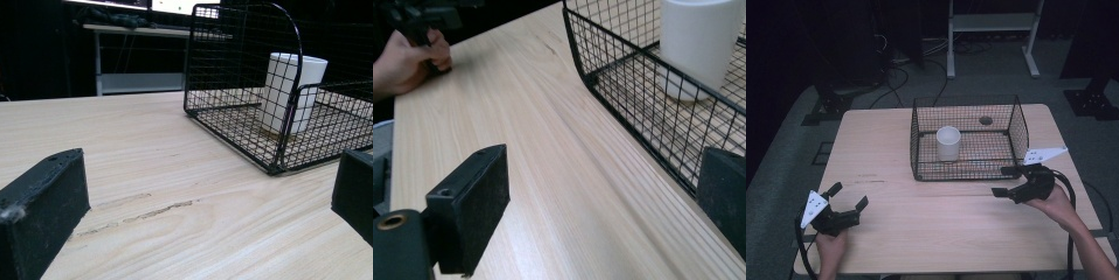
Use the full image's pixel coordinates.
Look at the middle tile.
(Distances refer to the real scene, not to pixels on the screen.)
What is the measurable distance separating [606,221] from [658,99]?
0.155 metres

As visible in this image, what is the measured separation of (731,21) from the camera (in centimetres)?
19.2

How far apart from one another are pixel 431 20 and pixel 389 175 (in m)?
1.314

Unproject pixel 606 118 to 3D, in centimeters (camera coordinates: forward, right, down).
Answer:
(28.8, 5.5, -2.5)

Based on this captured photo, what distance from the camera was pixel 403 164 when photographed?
0.321 m

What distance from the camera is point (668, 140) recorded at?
0.803 ft

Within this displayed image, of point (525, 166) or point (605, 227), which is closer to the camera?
point (605, 227)

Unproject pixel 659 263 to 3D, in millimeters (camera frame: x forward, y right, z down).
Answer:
(177, 72, 89)

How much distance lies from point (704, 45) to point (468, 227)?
0.747 feet

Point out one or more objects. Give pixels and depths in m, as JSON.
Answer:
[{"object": "cup", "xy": [698, 40], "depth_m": 0.205}]

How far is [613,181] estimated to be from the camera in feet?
0.759

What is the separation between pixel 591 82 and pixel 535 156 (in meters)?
0.126

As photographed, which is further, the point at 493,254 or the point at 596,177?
the point at 596,177

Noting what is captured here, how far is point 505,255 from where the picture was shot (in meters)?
0.211

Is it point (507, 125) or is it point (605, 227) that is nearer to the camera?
point (605, 227)

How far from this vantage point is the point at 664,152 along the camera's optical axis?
236mm

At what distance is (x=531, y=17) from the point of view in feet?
1.761

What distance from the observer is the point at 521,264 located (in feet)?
0.667
